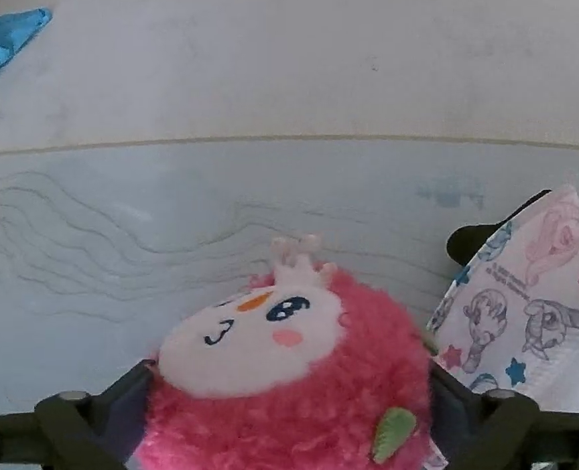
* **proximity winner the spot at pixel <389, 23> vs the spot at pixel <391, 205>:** the spot at pixel <391, 205>
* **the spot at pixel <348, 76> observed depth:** 307 millimetres
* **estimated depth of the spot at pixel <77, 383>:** 208 millimetres
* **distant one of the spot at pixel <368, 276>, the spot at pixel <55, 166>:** the spot at pixel <55, 166>
